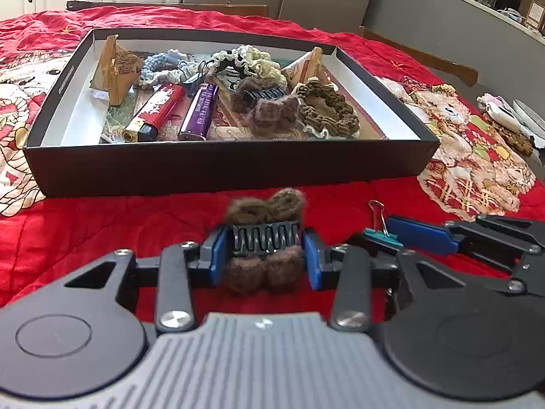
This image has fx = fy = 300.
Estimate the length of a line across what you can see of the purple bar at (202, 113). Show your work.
Physical size ≈ 2.0 cm
Endpoints: (188, 109), (212, 117)
Size in the image = √((212 - 188)² + (117 - 109)²) = 25 px
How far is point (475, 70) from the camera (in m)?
0.788
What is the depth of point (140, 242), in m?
0.155
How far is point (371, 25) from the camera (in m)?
1.439
